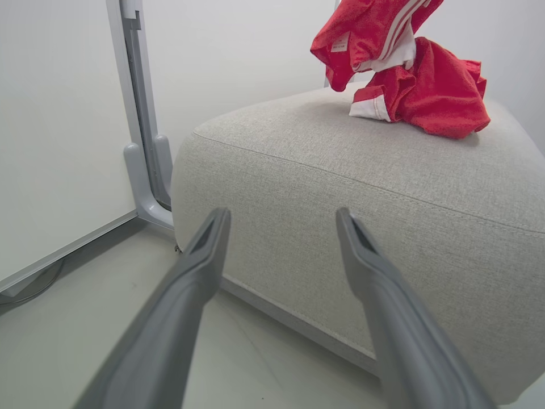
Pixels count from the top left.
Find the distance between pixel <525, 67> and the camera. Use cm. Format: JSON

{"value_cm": 93.5}

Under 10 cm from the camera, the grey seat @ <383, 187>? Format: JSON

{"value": false}

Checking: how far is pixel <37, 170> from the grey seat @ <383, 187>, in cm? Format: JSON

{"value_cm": 56.7}

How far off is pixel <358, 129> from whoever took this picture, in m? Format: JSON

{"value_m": 0.366}

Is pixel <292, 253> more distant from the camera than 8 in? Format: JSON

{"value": true}

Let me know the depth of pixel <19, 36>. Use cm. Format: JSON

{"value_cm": 41.1}

